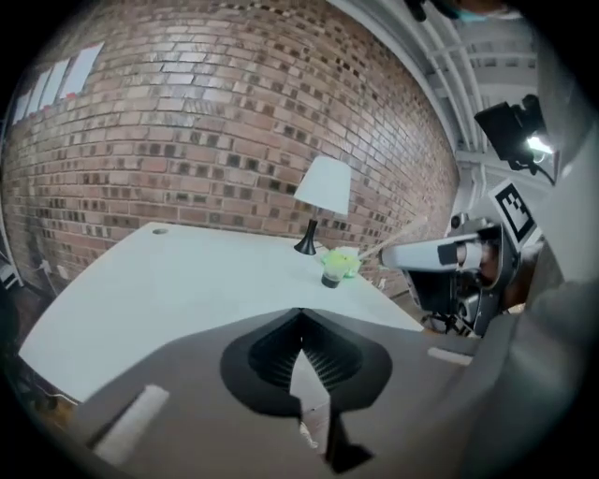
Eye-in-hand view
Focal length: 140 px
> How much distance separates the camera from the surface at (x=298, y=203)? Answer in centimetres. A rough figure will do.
65 cm
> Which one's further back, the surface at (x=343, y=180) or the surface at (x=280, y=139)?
the surface at (x=280, y=139)
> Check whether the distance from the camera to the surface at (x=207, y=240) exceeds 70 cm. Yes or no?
no
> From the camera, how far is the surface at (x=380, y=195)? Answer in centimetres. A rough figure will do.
87 cm
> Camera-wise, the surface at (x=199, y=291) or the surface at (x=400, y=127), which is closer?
the surface at (x=199, y=291)
